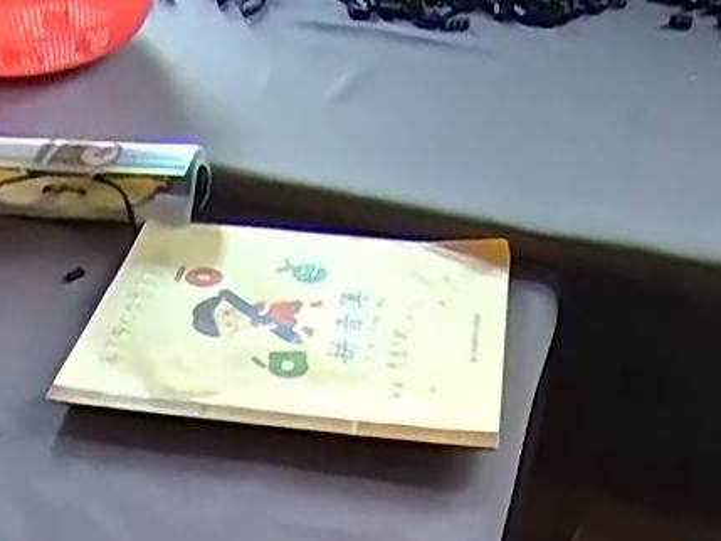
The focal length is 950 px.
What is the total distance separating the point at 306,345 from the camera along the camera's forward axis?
1.553 feet

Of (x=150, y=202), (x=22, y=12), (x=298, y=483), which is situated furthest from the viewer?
(x=22, y=12)

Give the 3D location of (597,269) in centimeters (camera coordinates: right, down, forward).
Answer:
(13.2, 0.0, 52.7)

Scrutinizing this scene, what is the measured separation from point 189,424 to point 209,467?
2.6 cm

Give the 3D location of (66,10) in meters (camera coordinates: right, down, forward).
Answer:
(-0.215, -0.190, 0.695)

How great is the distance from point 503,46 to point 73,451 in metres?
0.478

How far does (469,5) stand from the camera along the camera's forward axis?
79.8 centimetres

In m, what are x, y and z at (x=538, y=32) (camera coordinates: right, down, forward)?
(0.144, -0.193, 0.766)

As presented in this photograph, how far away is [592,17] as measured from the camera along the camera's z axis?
792 millimetres

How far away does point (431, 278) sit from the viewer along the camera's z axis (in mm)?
515

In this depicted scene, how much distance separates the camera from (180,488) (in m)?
0.413

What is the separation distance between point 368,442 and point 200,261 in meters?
0.157

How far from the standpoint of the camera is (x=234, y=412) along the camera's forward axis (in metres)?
0.437

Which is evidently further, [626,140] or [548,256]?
[626,140]

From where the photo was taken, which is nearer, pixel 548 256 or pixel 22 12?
pixel 548 256

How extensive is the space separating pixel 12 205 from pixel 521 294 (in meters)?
0.313

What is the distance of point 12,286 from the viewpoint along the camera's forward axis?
0.532m

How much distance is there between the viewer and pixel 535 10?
792 mm

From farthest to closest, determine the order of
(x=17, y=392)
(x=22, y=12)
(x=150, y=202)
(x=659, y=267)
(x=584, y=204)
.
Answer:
(x=584, y=204), (x=22, y=12), (x=150, y=202), (x=659, y=267), (x=17, y=392)

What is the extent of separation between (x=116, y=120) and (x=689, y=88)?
42.0 centimetres

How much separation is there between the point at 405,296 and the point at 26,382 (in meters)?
0.195

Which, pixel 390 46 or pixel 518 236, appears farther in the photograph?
pixel 390 46

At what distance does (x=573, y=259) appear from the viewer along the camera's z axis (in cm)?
52.8
